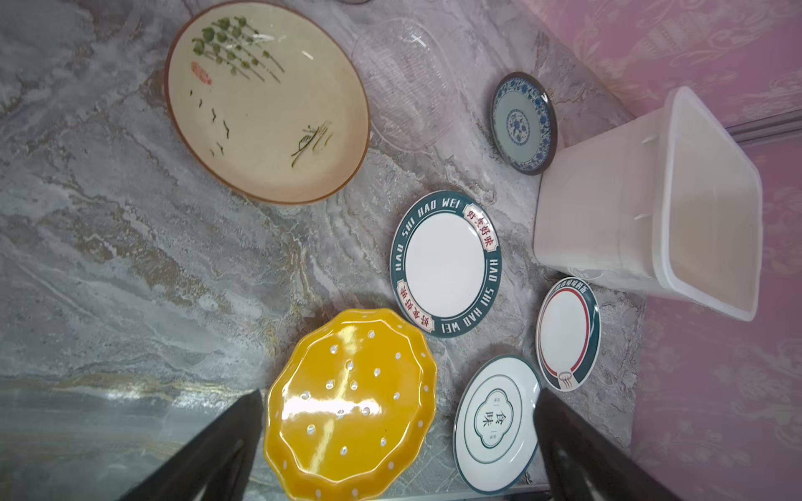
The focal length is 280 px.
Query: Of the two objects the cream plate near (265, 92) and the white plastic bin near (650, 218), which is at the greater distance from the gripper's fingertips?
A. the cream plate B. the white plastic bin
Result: B. the white plastic bin
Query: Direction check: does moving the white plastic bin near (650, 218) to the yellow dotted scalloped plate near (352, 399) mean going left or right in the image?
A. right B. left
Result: B. left
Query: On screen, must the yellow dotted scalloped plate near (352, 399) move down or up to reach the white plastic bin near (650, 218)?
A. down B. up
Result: B. up
